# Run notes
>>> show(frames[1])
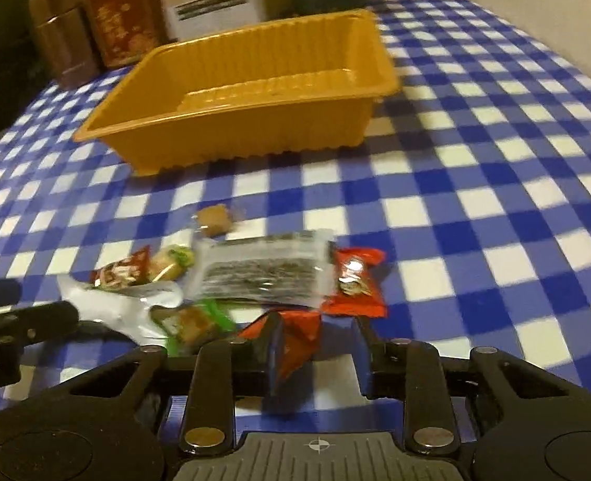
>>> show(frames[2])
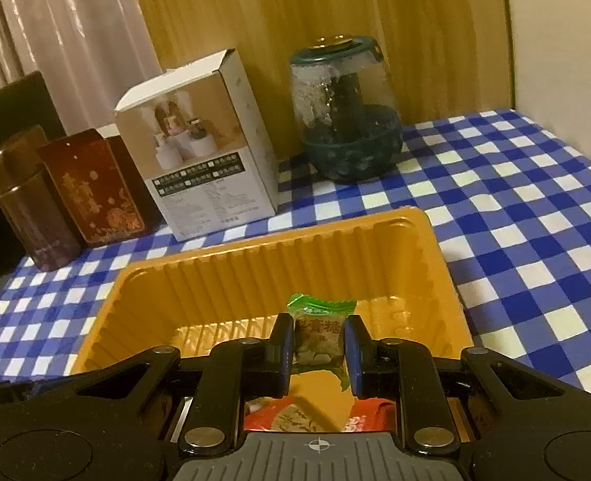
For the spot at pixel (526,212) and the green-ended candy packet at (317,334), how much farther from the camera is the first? That's about 211 millimetres.
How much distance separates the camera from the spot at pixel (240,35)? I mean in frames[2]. Approximately 463 millimetres.
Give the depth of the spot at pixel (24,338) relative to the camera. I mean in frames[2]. 397 millimetres from the camera.
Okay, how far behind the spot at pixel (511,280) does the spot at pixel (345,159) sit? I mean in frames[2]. My estimate is 158 millimetres.
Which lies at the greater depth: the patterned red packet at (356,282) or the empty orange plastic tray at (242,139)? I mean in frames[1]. Probably the empty orange plastic tray.
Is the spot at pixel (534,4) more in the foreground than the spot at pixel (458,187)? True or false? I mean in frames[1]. false
